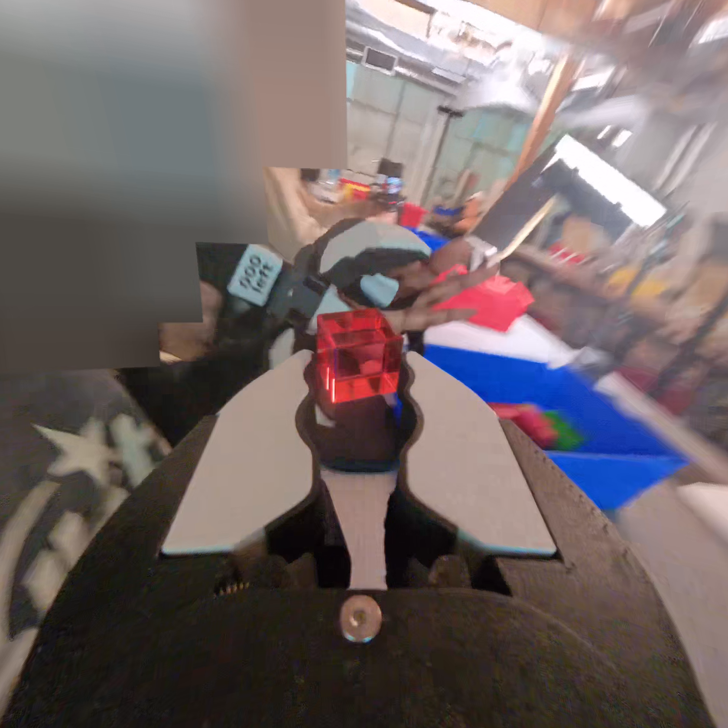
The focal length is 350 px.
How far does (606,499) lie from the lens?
1.386ft

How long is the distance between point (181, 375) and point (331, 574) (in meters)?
0.254

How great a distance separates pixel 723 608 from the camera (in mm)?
351

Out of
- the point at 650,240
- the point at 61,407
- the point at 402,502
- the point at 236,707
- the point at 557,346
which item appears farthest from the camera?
the point at 557,346

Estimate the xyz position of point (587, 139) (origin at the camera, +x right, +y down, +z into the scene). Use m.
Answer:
(0.488, -0.490, 0.790)

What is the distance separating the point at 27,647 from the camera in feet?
0.587

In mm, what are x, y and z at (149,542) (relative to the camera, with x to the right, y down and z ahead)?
(-39, 32, 62)

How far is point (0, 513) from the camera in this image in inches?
7.41

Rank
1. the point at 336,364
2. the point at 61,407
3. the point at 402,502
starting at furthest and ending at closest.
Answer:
the point at 61,407 → the point at 336,364 → the point at 402,502

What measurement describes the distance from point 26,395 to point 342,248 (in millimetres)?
227

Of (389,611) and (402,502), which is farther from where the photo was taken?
(402,502)

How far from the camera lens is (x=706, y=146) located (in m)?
4.620

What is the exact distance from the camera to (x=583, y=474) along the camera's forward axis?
374 mm

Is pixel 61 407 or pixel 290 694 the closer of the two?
pixel 290 694

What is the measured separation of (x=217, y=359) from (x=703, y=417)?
2.986m

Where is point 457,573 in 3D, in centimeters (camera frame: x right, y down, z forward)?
(1.6, 3.5, 5.7)

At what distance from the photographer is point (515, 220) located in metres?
1.205

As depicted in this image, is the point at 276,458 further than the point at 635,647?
Yes

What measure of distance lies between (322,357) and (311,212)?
44.20 inches

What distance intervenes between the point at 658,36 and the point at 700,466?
18.458ft

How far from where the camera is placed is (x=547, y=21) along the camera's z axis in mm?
3912

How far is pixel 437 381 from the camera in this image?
0.356 feet
